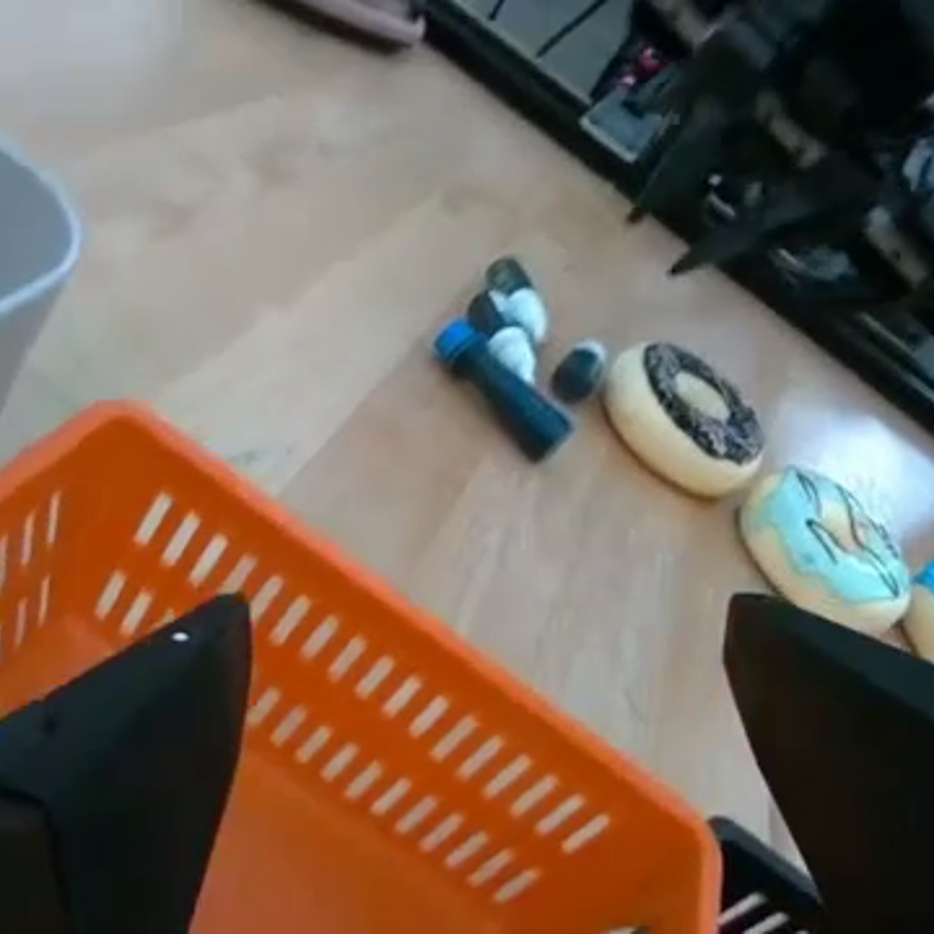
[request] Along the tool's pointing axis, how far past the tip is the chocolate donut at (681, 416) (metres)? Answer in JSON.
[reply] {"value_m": 0.256}
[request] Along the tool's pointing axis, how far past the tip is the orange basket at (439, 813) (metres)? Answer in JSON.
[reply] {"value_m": 0.055}
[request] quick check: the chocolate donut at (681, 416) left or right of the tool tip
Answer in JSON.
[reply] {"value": "right"}
